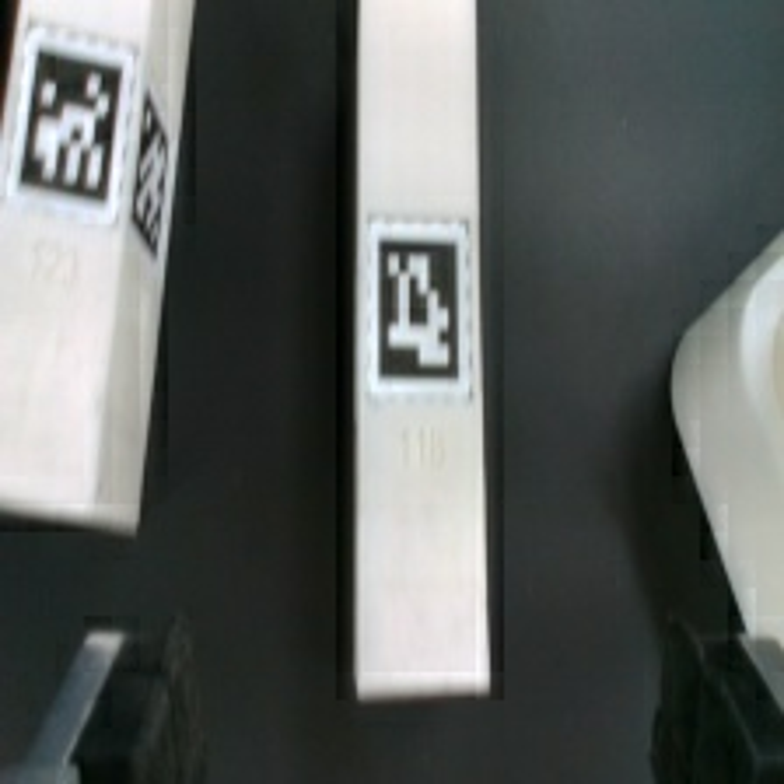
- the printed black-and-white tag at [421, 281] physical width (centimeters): 2.3
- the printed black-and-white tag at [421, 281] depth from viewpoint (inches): 5.3
